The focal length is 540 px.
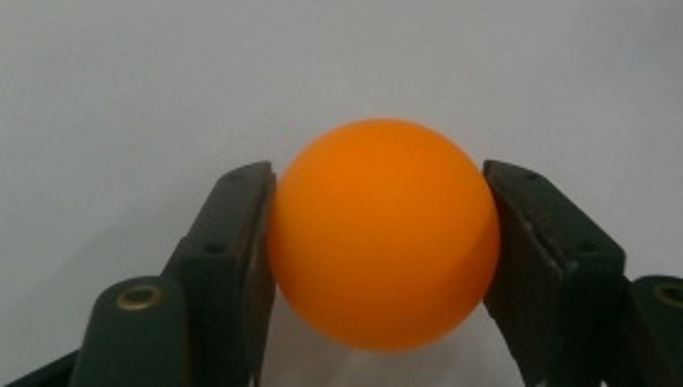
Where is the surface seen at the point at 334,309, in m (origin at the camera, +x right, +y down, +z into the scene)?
(-0.001, 0.015, 0.072)

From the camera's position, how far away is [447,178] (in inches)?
2.84

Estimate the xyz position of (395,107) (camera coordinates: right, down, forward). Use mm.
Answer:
(16, -25, 157)

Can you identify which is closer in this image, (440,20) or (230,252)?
(230,252)

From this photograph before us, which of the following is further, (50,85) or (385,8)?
(385,8)

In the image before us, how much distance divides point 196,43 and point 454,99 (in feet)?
0.259

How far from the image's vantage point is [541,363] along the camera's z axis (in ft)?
0.238

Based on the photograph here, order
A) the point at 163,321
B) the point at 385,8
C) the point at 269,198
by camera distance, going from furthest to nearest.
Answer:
1. the point at 385,8
2. the point at 269,198
3. the point at 163,321

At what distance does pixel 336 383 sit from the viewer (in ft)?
0.380

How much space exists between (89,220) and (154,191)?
16 mm

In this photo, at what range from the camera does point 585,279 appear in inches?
2.64

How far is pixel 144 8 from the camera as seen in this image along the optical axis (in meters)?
0.156

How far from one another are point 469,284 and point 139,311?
42mm

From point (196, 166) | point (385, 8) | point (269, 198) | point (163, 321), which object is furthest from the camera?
point (385, 8)

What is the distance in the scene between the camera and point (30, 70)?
5.45 inches

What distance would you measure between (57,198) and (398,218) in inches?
3.62

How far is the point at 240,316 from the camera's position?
69mm

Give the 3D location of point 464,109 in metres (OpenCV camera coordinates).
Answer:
(0.037, -0.025, 0.161)

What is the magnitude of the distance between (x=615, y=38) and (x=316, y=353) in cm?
15.7

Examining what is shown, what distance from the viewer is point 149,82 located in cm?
14.4

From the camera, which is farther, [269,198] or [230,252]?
[269,198]

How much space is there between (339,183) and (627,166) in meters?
0.127

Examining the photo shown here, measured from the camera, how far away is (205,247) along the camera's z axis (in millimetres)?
70
